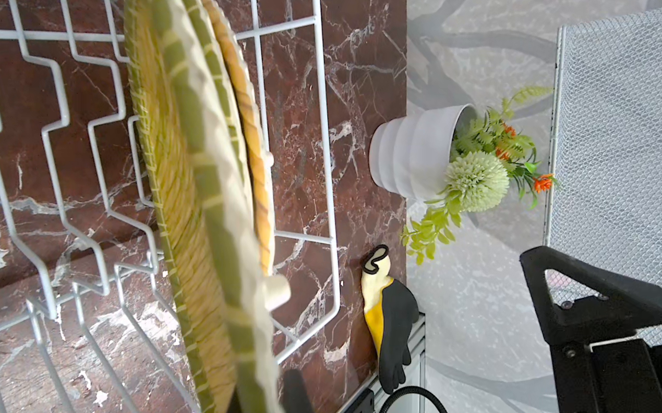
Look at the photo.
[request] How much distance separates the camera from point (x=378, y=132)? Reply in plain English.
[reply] Point (x=378, y=132) appears at a camera distance of 522mm.
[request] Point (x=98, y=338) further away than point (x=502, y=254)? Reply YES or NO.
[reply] NO
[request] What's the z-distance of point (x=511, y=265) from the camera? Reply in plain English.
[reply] Point (x=511, y=265) is at a depth of 651mm.
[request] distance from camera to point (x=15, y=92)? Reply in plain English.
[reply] Along the camera's viewing axis, point (x=15, y=92) is 179mm out.
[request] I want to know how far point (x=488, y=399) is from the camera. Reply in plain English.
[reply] Point (x=488, y=399) is at a depth of 732mm.
